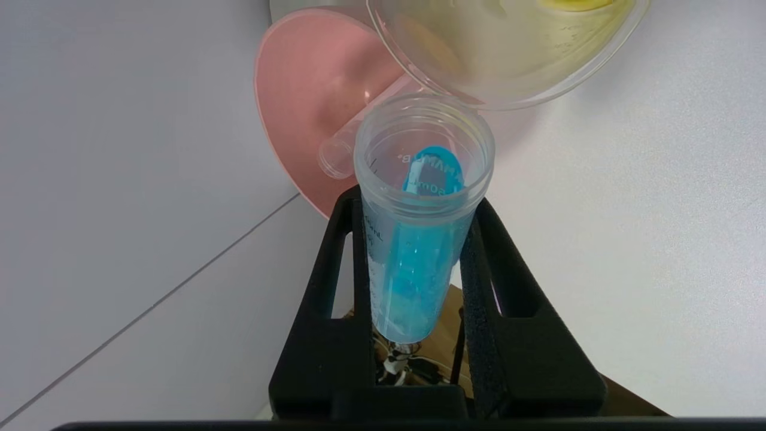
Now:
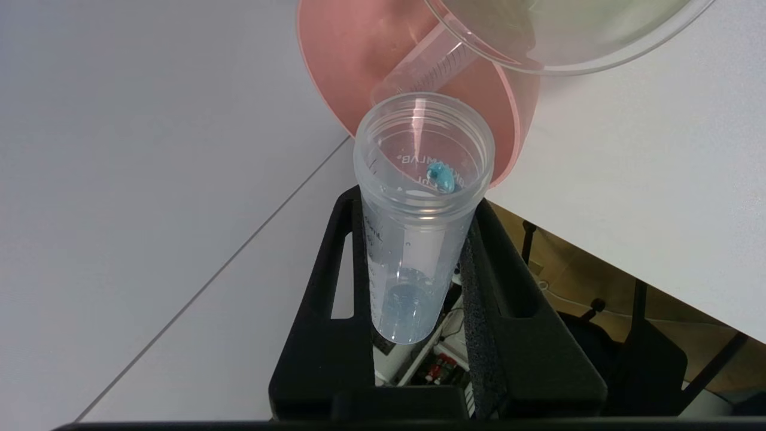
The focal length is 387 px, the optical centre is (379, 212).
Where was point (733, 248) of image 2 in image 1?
[651, 315]
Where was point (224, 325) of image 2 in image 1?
[126, 397]
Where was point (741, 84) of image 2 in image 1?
[643, 161]
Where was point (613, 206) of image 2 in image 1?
[545, 273]
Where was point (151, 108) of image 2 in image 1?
[84, 135]
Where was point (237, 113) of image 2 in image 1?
[181, 156]
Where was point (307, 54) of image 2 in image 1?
[261, 102]
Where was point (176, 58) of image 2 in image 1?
[123, 91]
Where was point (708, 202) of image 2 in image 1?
[627, 269]
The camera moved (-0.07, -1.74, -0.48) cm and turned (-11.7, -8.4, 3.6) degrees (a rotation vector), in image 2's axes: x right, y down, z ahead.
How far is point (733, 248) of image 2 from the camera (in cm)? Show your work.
In image 1: (651, 315)
Lens distortion: small
With the camera's turn undone = (651, 315) rotated by (11.7, 8.4, -3.6) degrees = (740, 221)
Disparity in y = 221 − 248 = -27 px
Pixels from centre = 221 − 212 = 9 px
Depth = (focal length × move down − pixels from centre × move ahead) ÷ disparity = (387 × (-1.74) − 9 × (-0.48)) ÷ (-27) = (-673.38 − (-4.32)) ÷ (-27) = -669.06 ÷ (-27) = 24.8 cm
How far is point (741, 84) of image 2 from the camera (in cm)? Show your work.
In image 1: (643, 161)
Lens distortion: small
With the camera's turn undone = (643, 161) rotated by (11.7, 8.4, -3.6) degrees = (749, 43)
Disparity in y = 43 − 84 = -41 px
Pixels from centre = 43 − 212 = -169 px
Depth = (focal length × move down − pixels from centre × move ahead) ÷ disparity = (387 × (-1.74) − (-169) × (-0.48)) ÷ (-41) = (-673.38 − 81.12) ÷ (-41) = -754.5 ÷ (-41) = 18.4 cm
